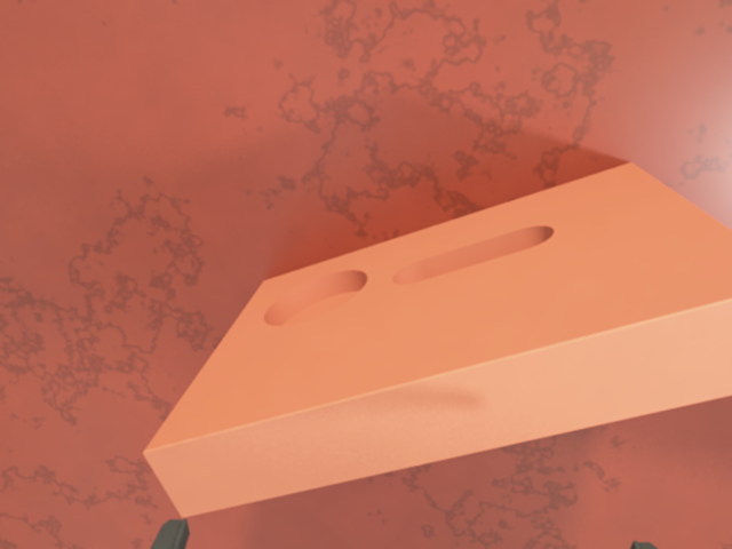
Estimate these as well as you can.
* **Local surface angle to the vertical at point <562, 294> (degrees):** 0 degrees
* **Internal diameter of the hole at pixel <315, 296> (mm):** 50 millimetres
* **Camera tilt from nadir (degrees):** 23 degrees
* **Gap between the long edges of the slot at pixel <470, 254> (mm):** 24 millimetres
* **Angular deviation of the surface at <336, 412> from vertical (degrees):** 90 degrees
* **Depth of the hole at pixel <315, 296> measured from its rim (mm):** 11 millimetres
